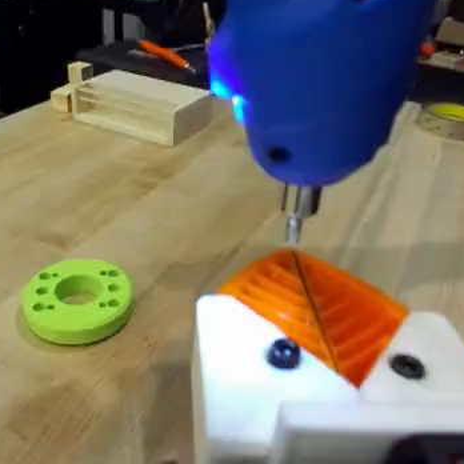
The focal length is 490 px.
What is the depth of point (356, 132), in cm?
10.8
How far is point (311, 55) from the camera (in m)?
0.096
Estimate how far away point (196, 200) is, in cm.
56.1
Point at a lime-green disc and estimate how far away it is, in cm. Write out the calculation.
Pixel: (76, 295)
Edge pixels: (23, 302), (131, 302)
Apparent span = 131 - 23 = 108 px
Physical span ~ 8.4 cm
Distance from the camera = focal length * physical span / apparent span = 490 * 8.4 / 108 = 38.1 cm
